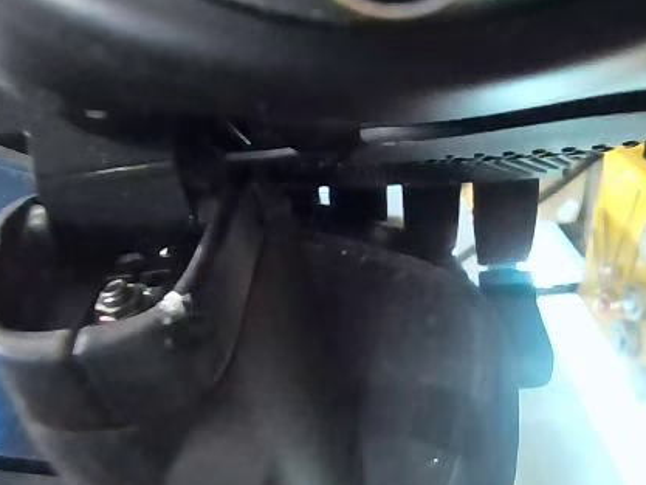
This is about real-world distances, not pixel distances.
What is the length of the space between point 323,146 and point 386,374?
4.6 cm

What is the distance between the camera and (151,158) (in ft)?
0.207

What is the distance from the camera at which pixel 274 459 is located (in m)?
0.069

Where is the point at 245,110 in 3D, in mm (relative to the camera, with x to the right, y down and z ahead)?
(-9, -16, 59)

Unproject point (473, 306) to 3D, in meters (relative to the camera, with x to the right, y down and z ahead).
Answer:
(0.030, 0.013, 0.091)

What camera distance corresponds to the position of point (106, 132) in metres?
0.064

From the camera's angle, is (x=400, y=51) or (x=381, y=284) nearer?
(x=400, y=51)

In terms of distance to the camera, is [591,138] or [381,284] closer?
[591,138]

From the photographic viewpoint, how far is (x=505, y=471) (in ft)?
0.295

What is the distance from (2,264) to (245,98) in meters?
0.041

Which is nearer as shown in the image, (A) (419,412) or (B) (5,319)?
(B) (5,319)

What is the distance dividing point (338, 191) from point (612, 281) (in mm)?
984

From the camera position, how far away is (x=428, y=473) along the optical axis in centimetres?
9.1

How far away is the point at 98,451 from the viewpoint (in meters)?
0.060

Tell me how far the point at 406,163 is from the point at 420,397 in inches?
1.80

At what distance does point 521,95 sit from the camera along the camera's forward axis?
0.174 ft

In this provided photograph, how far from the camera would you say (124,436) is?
59mm

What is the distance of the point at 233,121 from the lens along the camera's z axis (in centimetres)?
6.5

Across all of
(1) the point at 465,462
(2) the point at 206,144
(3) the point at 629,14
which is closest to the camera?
(3) the point at 629,14

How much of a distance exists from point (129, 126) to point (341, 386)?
0.056 meters

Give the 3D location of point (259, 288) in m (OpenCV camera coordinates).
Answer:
(-0.009, 0.007, 0.070)

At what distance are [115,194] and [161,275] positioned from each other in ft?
0.041

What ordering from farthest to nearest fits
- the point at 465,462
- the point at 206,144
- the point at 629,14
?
the point at 465,462, the point at 206,144, the point at 629,14
